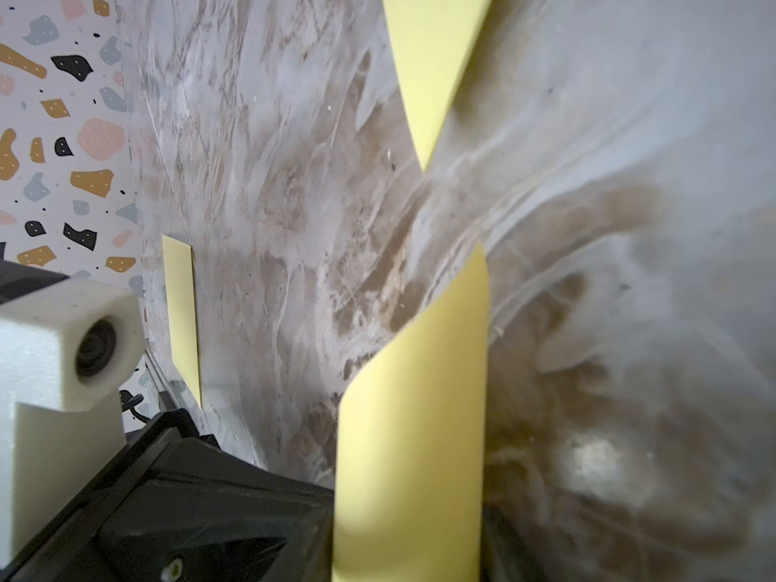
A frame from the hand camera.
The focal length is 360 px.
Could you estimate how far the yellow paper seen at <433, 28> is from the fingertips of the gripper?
11.0 cm.
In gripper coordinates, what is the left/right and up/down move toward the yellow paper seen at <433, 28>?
Right by 0.5 cm, up by 10.5 cm.
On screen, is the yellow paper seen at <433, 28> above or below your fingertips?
Above.
